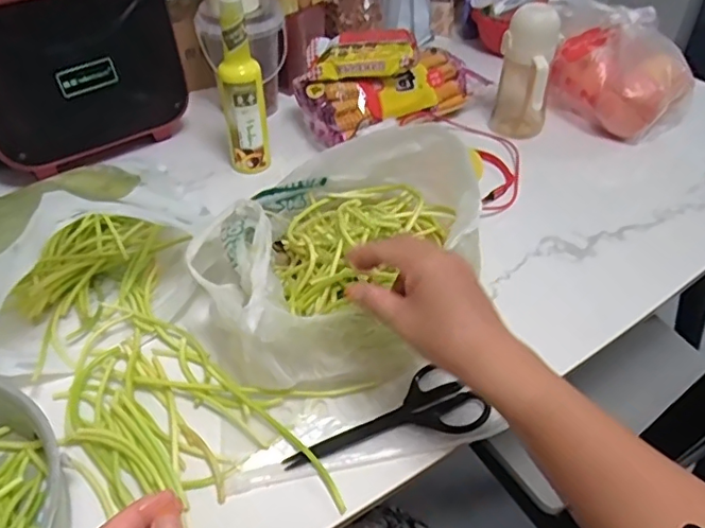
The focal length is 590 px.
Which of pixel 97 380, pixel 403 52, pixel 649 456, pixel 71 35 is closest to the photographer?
pixel 649 456

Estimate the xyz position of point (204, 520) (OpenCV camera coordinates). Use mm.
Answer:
(-111, 191, 444)

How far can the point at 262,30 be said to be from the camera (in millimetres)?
823

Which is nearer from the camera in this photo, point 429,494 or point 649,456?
point 649,456

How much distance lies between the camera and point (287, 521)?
447 millimetres

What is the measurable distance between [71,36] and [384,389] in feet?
1.854

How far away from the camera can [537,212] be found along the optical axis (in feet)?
2.856

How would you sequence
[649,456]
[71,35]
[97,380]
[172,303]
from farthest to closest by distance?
[71,35], [172,303], [97,380], [649,456]

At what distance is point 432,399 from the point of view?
0.513 m

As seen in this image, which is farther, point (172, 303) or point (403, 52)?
point (403, 52)

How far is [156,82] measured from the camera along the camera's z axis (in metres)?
0.794

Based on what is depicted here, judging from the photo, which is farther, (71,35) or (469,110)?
(469,110)

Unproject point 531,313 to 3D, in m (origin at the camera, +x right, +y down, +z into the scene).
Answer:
(0.197, 0.054, 0.653)

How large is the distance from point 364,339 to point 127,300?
0.254 meters

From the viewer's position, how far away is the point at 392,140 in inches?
22.91

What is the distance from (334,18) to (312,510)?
30.74 inches

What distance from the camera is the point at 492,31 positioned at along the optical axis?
1.011m

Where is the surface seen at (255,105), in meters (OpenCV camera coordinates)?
(-0.119, -0.194, 0.728)

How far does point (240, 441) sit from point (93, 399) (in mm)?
139

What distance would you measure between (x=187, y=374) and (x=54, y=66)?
1.428 feet

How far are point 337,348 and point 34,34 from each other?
20.52 inches

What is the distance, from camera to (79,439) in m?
0.474

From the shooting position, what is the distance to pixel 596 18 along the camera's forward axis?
0.882m
